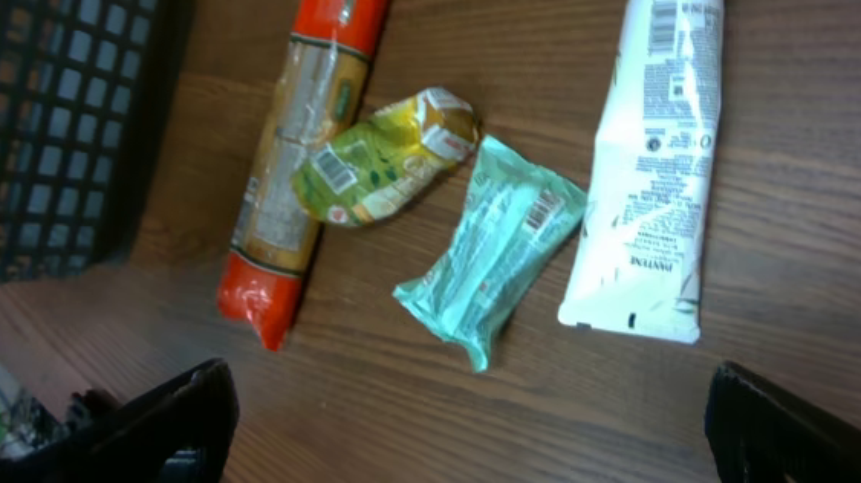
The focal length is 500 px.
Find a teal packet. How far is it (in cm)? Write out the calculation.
Position in the image: (525, 202)
Opposite edges: (438, 337), (539, 166)
Span in pixels = sqrt((539 - 438)**2 + (337 - 166)**2) = 199 px
True span ~ 12.6 cm
Distance from the camera = focal length * true span / span in pixels = 500 * 12.6 / 199 = 31.7 cm
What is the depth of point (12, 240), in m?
0.442
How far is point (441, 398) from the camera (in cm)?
33.8
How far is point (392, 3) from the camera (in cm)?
40.8
